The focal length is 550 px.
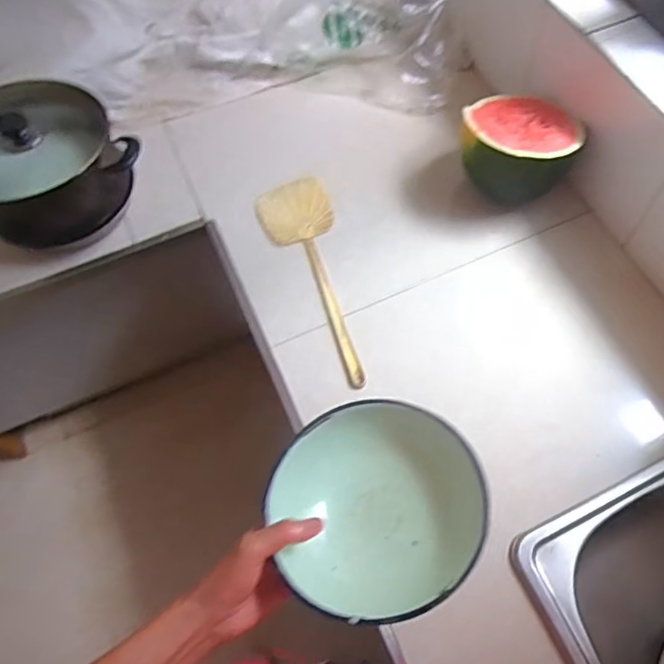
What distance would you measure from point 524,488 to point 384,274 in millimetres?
375

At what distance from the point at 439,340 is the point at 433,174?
360 mm

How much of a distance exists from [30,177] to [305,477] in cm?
75.5

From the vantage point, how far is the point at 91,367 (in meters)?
1.505

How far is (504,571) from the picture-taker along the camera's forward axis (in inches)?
25.58

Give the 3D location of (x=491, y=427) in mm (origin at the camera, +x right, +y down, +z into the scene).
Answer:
(213, 127, 716)

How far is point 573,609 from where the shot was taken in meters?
0.633

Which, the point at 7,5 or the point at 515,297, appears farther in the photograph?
the point at 7,5

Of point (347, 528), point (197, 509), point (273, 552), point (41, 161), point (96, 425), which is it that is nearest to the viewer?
point (273, 552)

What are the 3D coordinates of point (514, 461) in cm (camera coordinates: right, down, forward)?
(23.8, 16.8, 69.4)

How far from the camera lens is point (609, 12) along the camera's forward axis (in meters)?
0.770

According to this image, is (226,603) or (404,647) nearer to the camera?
(226,603)

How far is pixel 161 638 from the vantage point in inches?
16.25

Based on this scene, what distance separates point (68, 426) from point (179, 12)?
105.5 cm

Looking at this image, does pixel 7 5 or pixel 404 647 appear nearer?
pixel 404 647

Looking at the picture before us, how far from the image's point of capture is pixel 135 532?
1745mm

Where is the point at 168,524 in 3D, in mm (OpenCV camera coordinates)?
(-505, 609, 1816)

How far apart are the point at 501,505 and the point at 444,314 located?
10.95 inches

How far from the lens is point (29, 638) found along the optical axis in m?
1.592

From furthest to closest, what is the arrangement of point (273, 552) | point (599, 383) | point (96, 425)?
point (96, 425)
point (599, 383)
point (273, 552)

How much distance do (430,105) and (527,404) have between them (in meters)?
0.584

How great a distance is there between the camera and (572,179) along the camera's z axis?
0.875 metres

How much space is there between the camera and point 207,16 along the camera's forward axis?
1090 millimetres
